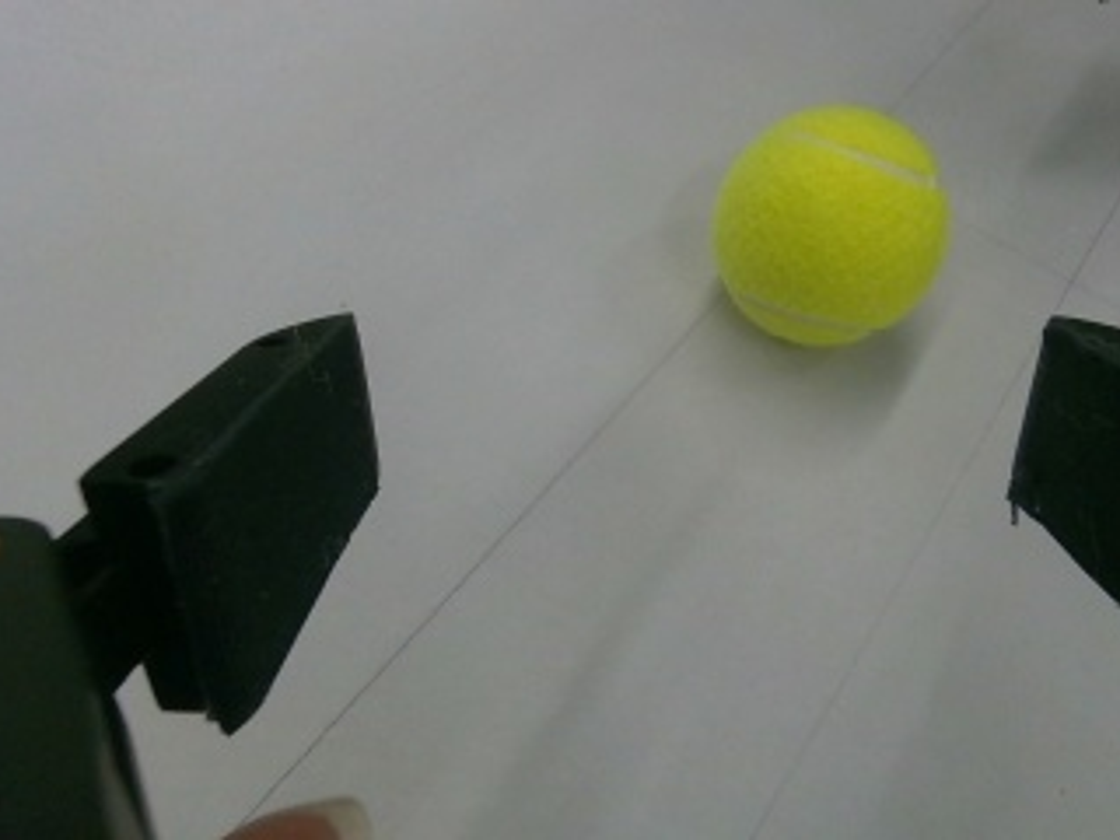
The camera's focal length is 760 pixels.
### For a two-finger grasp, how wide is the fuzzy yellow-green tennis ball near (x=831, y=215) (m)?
The fuzzy yellow-green tennis ball near (x=831, y=215): about 0.06 m.

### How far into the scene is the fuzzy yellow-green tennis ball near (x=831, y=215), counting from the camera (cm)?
I'd say 19 cm.

